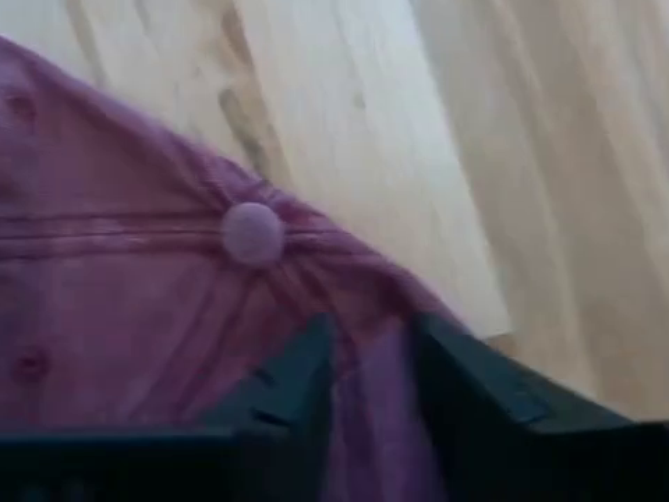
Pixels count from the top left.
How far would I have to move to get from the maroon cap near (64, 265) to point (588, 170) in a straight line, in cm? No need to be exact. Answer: ~14 cm
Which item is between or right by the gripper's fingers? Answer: the cap
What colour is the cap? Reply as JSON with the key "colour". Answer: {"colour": "maroon"}
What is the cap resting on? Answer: a light wooden surface
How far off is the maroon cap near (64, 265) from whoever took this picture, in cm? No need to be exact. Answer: It's roughly 12 cm from the lens.
